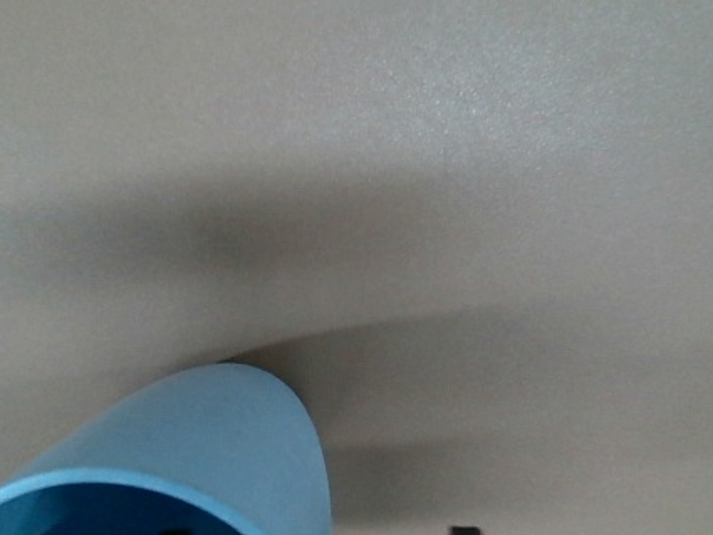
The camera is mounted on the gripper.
Q1. What's the spatial distance between the surface at x=663, y=109 and the surface at x=472, y=282?
A1. 7.6 centimetres

Q2. I want to know how far the surface at x=400, y=282 is from the surface at x=150, y=19.
A2. 10.8 centimetres

Q3. How far does the surface at x=472, y=282 lie from the point of view of this shot?
A3. 20.5 centimetres

Q4. What depth does the camera see the surface at x=138, y=67 at?
A4. 19.9 centimetres

